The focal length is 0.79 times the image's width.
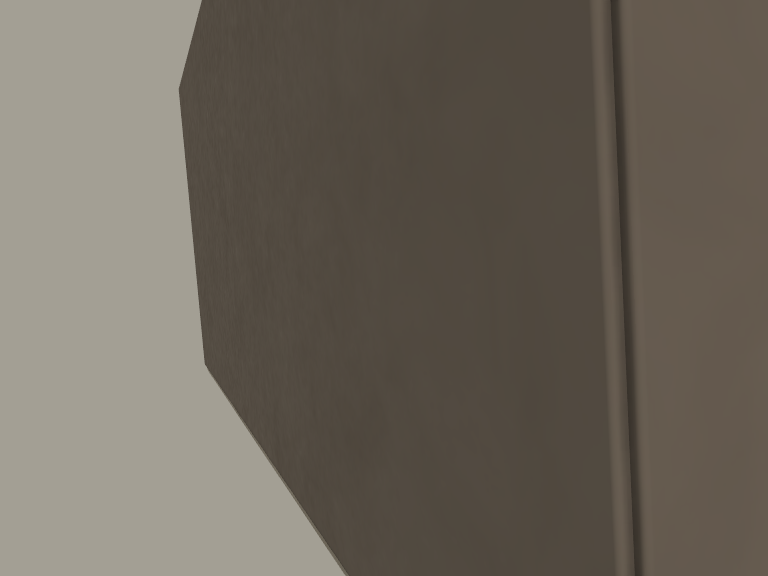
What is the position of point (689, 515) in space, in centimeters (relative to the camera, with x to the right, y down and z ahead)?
(34.6, 25.8, 68.8)

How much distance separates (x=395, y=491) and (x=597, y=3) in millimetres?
1008

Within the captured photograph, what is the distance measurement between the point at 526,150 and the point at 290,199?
1.232 m

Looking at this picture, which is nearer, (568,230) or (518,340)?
(568,230)

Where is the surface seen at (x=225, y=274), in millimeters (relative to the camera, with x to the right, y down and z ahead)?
(-895, -76, 3432)

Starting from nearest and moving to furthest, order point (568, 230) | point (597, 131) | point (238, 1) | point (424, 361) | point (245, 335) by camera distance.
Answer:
point (597, 131) < point (568, 230) < point (424, 361) < point (238, 1) < point (245, 335)

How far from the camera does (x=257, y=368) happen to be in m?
2.748

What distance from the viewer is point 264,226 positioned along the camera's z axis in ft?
7.567

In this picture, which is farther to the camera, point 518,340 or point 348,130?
point 348,130

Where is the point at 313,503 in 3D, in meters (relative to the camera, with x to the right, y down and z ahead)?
(-0.232, 0.709, 1.998)

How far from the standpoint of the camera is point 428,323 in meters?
1.072

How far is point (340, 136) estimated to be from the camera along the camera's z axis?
55.49 inches

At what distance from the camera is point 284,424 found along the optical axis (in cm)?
231.1

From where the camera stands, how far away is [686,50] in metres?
0.657

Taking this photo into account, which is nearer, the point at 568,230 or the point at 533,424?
the point at 568,230

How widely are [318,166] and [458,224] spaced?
744 millimetres

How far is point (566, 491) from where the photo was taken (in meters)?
0.755

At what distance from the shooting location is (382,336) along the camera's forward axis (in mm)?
1283

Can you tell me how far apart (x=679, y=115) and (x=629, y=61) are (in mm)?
85

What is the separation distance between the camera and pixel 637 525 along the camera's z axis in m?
0.676

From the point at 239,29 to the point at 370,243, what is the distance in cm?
153.2

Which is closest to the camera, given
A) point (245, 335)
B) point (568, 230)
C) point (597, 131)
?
point (597, 131)

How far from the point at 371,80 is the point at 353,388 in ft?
2.370
